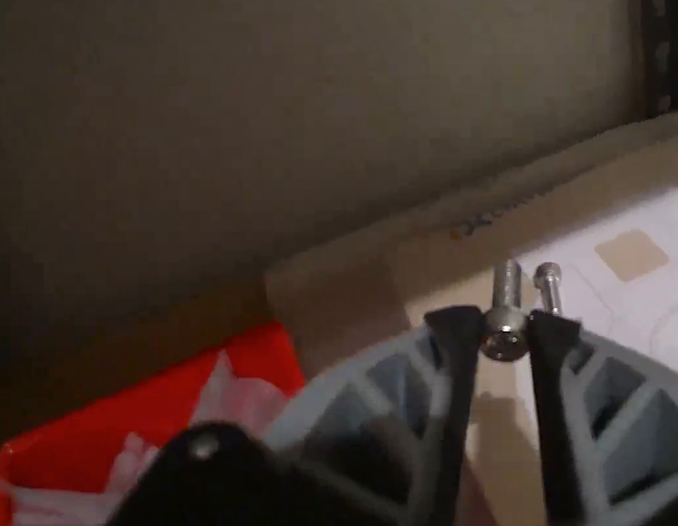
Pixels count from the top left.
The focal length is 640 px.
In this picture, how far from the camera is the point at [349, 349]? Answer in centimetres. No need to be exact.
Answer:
25
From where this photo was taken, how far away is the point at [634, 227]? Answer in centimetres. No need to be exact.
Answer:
24
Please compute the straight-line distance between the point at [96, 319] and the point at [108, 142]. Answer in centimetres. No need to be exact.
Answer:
11
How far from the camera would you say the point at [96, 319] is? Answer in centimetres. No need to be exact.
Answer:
38
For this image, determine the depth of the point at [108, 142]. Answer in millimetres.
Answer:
326
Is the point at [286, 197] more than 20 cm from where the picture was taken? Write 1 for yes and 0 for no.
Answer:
1
